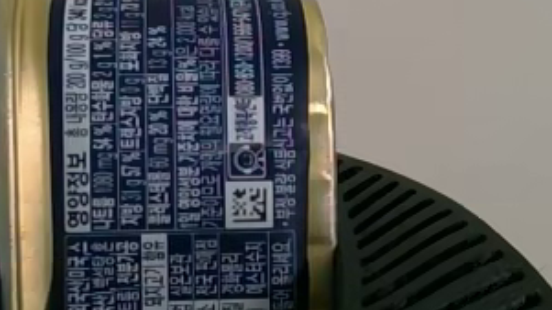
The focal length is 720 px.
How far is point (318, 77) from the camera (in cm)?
10.6
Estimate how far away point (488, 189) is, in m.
0.34
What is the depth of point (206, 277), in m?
0.10
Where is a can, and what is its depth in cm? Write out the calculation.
Pixel: (165, 129)
Edges: (2, 280), (331, 280)
Span in the image = 331 - 2 = 329 px
Real span ≈ 4.6 cm
Distance from the camera = focal length * real span / span in the image = 720 * 4.6 / 329 = 10.1 cm
